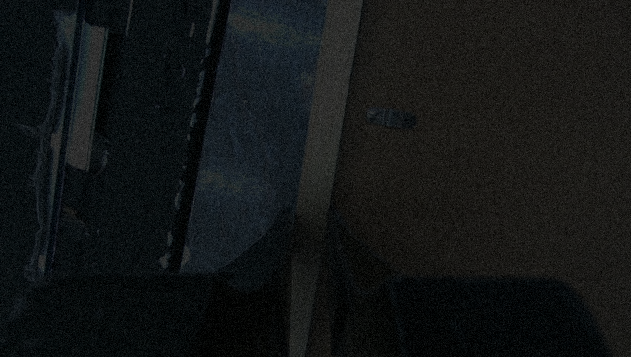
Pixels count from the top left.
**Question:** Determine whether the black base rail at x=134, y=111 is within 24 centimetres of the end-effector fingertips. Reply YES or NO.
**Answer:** YES.

